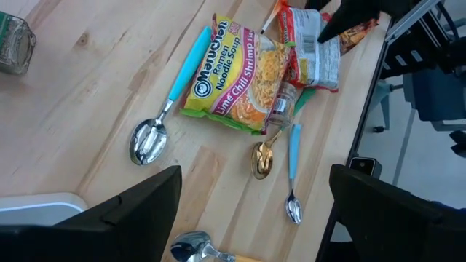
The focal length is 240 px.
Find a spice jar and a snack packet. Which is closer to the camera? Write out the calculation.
Spice jar: at (17, 36), depth: about 19.5 cm
Snack packet: at (231, 94), depth: about 28.5 cm
Depths: 19.5 < 28.5
Closer: spice jar
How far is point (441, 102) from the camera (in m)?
1.314
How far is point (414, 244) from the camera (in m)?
0.063
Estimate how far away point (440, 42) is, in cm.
61.0
